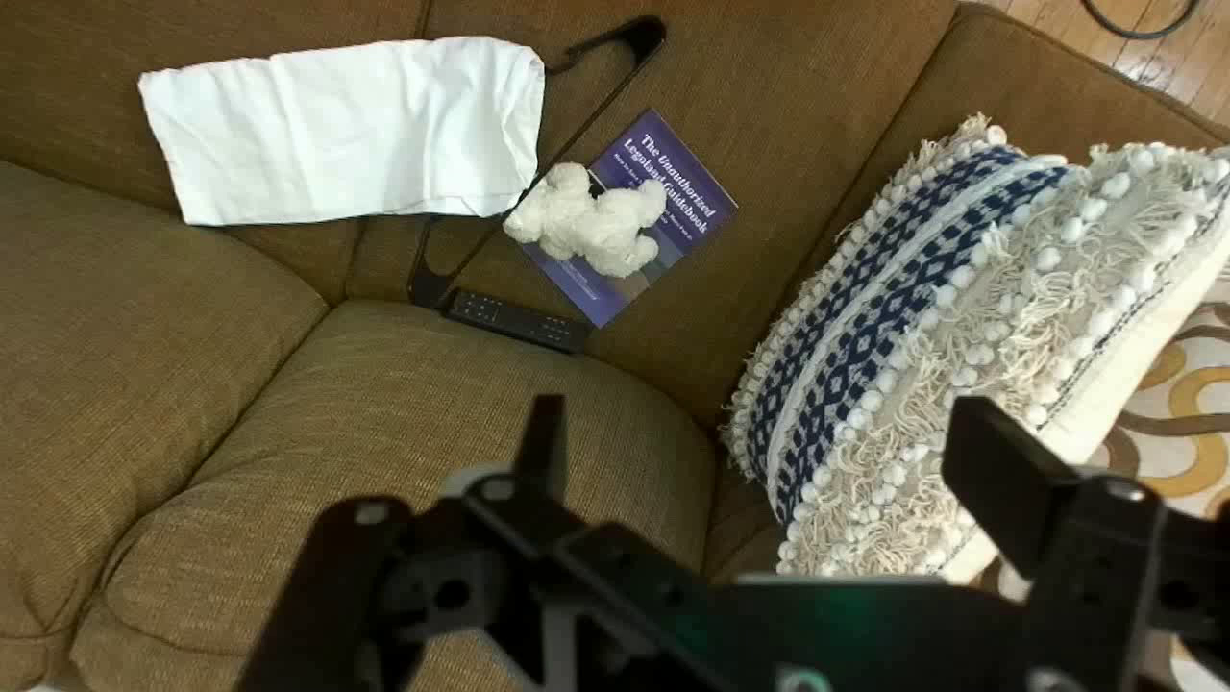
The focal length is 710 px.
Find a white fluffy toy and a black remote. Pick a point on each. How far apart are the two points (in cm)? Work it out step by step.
White fluffy toy: pixel (587, 227), depth ~ 79.7 cm
Black remote: pixel (557, 333), depth ~ 91.4 cm
Offset in the image plane ~ 12.5 cm
Depth offset = 91.4 - 79.7 = 11.7 cm
Distance = sqrt(offset in the image plane**2 + depth offset**2) = sqrt(12.5**2 + 11.7**2) = 17.1 cm
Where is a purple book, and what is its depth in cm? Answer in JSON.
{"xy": [647, 155], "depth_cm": 82.4}
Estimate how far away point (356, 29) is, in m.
0.818
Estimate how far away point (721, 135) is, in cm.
81.4
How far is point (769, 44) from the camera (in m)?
0.777
